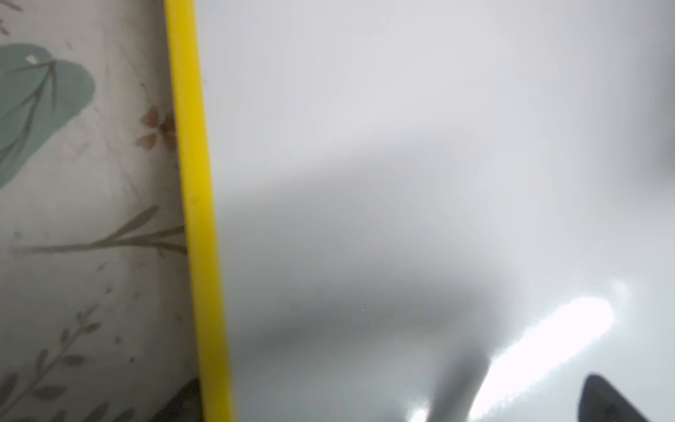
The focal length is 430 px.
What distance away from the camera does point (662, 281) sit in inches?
5.02

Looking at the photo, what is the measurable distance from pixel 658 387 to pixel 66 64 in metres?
0.176

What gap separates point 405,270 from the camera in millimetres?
111

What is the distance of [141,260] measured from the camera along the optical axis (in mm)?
105

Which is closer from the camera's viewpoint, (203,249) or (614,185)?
(203,249)

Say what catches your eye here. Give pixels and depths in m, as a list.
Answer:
- board (478, 89): 0.114 m

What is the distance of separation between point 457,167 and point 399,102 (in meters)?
0.023

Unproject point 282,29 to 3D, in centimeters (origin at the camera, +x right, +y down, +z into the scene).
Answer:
(-1.3, -4.1, 10.2)

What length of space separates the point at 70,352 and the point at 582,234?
0.421ft

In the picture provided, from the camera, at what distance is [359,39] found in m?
0.106

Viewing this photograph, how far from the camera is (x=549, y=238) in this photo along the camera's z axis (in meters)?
0.119

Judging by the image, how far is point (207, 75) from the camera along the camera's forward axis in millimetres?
102

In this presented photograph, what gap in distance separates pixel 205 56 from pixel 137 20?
20mm

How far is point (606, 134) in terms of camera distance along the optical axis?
0.406 ft

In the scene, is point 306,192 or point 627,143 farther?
point 627,143

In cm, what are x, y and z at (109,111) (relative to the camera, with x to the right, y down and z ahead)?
(-5.1, -2.2, 10.4)

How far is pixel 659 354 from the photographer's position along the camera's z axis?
0.125 meters

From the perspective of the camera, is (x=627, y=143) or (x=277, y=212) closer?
(x=277, y=212)
